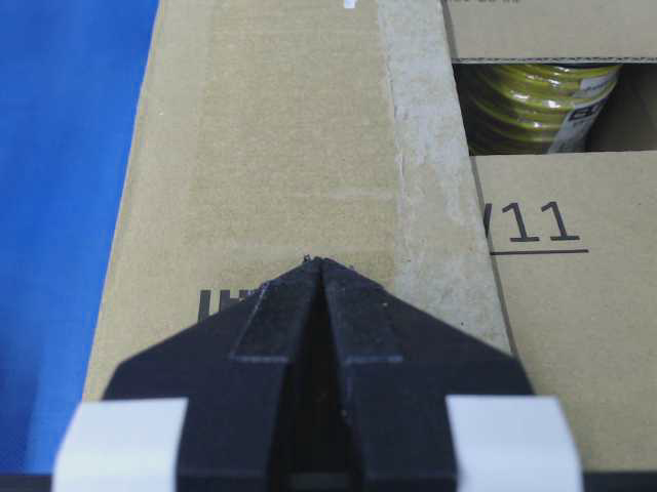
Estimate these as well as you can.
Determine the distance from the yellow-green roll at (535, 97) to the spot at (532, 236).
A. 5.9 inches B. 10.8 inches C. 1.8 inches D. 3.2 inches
A. 5.9 inches
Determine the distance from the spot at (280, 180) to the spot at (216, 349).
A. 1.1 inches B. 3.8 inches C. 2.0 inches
B. 3.8 inches
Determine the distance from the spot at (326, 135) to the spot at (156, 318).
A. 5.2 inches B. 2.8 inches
B. 2.8 inches
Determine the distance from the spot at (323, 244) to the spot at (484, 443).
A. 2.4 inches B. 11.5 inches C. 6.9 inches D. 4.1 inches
D. 4.1 inches
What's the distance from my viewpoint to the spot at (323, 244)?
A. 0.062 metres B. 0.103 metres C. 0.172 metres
C. 0.172 metres
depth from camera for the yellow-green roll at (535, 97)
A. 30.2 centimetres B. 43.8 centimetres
A. 30.2 centimetres
